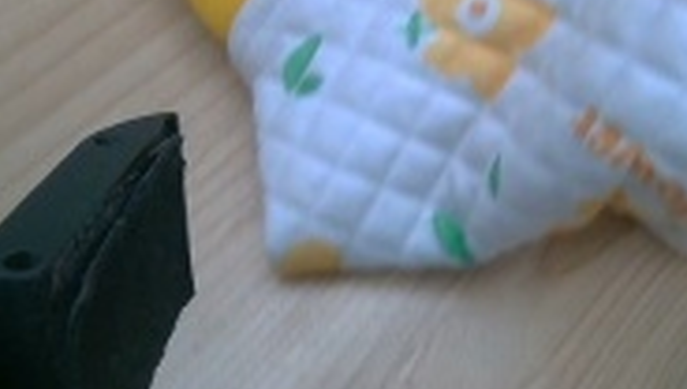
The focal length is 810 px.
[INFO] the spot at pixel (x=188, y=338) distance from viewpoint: 17.8 centimeters
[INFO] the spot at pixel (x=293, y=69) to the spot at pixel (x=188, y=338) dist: 6.2 centimeters
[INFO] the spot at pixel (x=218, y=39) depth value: 20.1 centimeters
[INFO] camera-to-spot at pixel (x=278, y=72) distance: 18.1 centimeters
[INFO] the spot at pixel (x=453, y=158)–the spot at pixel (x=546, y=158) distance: 1.9 centimeters
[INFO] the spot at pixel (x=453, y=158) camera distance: 16.7 centimeters
